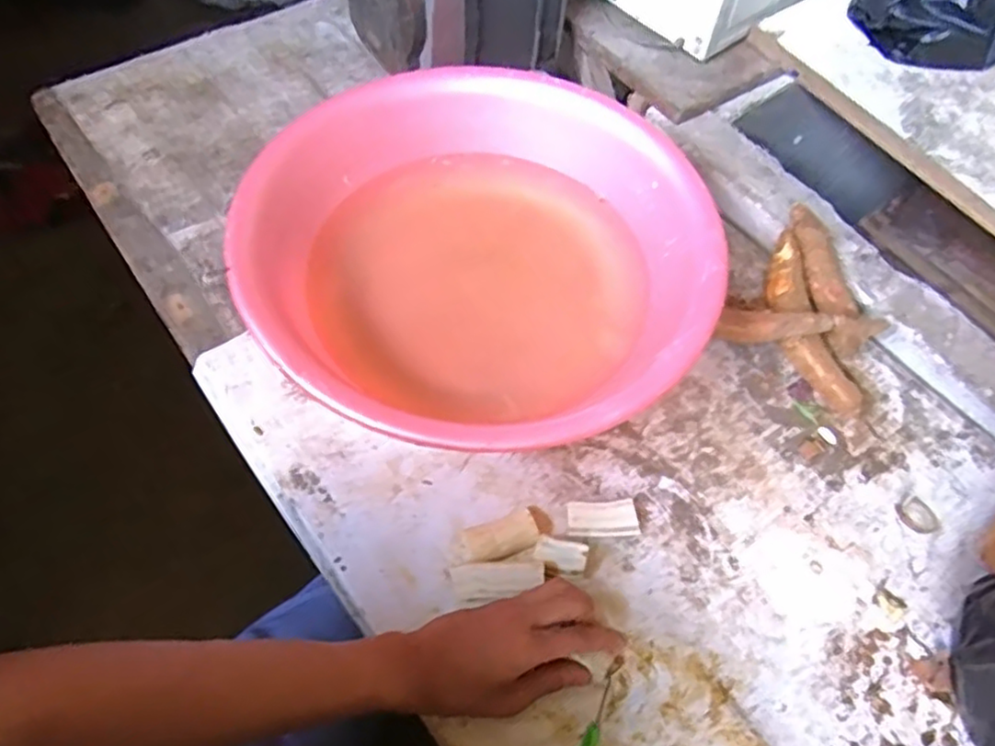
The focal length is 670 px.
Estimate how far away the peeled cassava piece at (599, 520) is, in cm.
55.6
